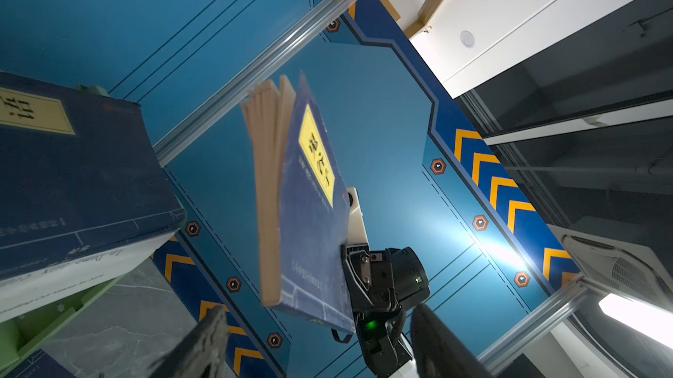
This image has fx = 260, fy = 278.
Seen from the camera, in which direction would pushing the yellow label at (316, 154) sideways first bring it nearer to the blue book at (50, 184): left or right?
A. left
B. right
A. left

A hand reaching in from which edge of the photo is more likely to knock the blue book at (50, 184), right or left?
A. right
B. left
B. left

